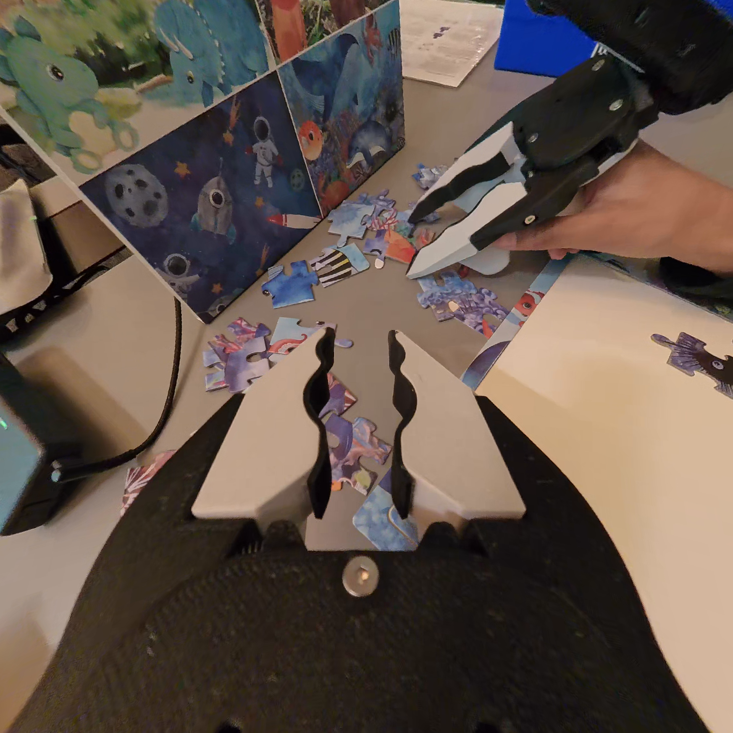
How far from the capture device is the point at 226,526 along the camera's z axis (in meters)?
0.061

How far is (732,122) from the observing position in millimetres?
353

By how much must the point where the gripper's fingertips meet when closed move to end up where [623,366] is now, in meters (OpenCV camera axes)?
(0.183, 0.015, 0.066)

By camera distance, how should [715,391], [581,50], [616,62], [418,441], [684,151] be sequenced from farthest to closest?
[581,50]
[684,151]
[715,391]
[616,62]
[418,441]

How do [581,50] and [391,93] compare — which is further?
[581,50]

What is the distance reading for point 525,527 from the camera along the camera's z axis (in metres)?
0.061

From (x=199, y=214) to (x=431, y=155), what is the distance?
0.872 ft

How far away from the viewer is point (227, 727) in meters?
0.037

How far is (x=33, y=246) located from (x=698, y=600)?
526mm

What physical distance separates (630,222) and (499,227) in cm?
8.1

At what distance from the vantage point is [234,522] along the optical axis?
0.062 m

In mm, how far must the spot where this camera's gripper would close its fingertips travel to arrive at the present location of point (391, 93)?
294

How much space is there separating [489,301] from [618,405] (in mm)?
114

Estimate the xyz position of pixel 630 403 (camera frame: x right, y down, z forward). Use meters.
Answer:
(0.178, 0.025, 0.207)

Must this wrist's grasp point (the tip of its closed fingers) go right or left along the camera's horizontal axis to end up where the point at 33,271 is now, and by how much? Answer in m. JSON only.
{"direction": "left", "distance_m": 0.271}

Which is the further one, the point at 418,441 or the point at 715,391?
the point at 715,391

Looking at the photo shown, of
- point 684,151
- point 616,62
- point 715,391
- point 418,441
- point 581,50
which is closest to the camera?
point 418,441

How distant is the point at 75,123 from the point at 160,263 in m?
0.072

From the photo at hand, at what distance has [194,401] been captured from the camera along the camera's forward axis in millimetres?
218

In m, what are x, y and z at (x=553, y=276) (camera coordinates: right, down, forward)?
(0.157, -0.076, 0.259)

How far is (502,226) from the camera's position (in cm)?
19.4

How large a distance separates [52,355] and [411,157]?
383 millimetres

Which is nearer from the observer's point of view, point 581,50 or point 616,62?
point 616,62

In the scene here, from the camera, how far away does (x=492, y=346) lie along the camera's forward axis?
0.231 metres

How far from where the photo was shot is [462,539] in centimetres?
6.5

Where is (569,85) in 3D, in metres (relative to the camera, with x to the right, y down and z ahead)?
(0.121, -0.167, 0.183)

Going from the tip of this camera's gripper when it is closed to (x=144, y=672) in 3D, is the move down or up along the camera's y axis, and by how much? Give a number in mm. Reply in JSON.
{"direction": "down", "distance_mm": 55}
